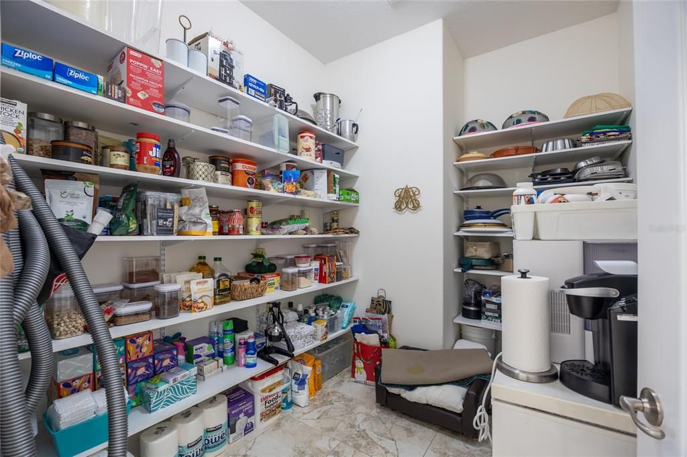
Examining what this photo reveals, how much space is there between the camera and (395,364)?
2.04 m

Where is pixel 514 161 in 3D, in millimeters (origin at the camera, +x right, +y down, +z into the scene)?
(1423, -562, 2416)

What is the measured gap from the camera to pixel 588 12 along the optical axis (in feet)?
7.56

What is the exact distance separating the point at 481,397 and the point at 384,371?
0.60m

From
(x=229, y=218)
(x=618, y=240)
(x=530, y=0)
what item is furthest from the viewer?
(x=530, y=0)

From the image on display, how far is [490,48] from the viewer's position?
2766 mm

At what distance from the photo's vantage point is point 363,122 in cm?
283

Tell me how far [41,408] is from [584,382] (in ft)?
6.79

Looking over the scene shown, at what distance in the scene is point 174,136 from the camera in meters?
1.64

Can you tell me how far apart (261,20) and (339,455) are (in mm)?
3122

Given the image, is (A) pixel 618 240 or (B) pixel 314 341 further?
(B) pixel 314 341

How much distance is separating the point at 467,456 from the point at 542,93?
113 inches

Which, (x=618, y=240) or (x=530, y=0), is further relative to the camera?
(x=530, y=0)

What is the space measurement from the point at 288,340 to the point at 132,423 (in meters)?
0.89

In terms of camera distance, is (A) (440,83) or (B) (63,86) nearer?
(B) (63,86)

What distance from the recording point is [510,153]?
7.80ft

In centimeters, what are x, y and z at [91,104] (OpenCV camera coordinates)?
(-108, -53, 124)

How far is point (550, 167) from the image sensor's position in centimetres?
254

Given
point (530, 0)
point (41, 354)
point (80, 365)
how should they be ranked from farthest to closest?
point (530, 0), point (80, 365), point (41, 354)

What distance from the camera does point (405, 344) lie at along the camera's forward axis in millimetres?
2547

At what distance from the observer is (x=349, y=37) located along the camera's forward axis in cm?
265

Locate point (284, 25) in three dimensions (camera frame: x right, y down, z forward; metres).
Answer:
(-0.50, -1.73, 2.47)

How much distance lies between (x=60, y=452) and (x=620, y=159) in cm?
365
